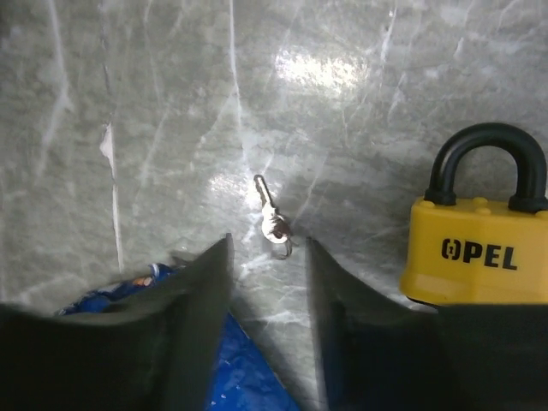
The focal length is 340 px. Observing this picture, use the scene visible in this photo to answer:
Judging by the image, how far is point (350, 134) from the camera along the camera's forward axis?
0.138 meters

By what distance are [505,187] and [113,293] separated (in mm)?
210

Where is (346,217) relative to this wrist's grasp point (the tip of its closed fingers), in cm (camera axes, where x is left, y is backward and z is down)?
(-3.5, -0.1, -1.2)

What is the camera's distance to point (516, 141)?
4.19 inches

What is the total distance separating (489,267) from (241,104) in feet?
0.383

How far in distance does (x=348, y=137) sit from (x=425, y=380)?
116mm

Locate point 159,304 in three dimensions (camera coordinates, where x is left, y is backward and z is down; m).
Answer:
(0.028, -0.077, 0.023)

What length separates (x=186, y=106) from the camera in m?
0.164

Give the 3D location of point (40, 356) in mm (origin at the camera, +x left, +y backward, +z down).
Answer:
(26, -37, 17)

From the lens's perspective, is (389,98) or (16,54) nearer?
(389,98)

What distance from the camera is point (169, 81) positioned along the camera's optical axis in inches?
6.43

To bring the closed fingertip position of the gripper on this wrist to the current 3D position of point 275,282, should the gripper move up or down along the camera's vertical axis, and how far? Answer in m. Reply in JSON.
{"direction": "down", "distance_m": 0.023}

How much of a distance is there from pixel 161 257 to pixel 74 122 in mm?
94

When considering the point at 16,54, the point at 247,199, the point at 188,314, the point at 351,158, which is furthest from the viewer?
the point at 16,54

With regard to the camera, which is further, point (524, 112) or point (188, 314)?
point (524, 112)

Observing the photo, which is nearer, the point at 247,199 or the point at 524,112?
the point at 524,112

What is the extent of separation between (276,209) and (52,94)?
0.152 meters

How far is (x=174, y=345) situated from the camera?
0.226 feet

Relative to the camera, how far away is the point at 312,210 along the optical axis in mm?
156

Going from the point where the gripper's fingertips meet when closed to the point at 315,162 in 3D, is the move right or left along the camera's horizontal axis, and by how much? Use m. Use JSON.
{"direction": "right", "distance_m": 0.021}

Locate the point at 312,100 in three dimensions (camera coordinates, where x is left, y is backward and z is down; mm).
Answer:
(-13, -140, -43)

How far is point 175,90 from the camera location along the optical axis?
0.164 meters

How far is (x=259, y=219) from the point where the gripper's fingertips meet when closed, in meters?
0.023

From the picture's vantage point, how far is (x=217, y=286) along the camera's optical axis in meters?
0.112

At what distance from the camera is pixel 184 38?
0.501ft

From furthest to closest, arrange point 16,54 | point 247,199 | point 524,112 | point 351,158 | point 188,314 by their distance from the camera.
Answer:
point 16,54 > point 247,199 > point 351,158 > point 524,112 > point 188,314

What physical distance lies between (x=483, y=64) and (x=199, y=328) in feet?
0.406
